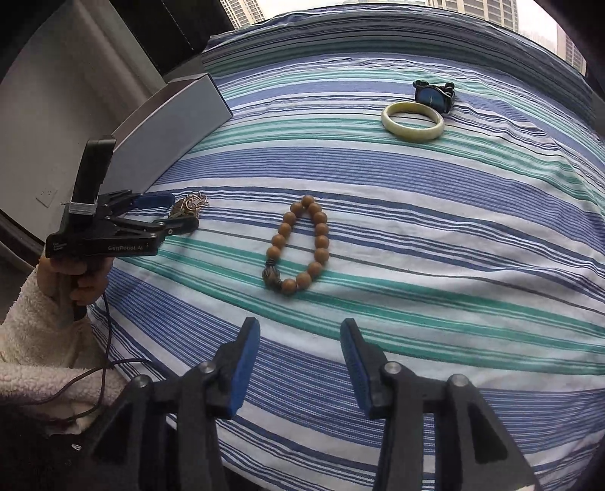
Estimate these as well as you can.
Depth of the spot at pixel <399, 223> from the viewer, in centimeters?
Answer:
17.2
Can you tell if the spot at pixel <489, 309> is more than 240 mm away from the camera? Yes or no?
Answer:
No
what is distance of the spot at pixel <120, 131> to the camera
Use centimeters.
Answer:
40.4
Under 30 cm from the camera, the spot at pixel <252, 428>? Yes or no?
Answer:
Yes
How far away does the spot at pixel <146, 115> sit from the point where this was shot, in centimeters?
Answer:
42.8
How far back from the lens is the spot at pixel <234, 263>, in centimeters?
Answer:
20.2
